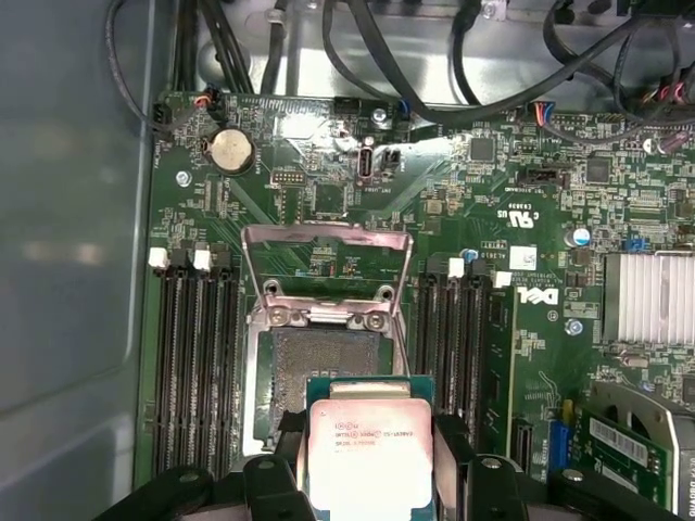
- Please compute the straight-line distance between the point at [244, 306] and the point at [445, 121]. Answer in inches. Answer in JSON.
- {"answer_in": 5.2}
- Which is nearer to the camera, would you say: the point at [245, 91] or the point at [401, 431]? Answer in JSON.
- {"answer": "point at [401, 431]"}
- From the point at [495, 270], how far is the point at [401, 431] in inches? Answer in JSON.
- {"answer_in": 3.5}
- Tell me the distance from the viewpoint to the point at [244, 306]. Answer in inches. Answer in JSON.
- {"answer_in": 8.3}
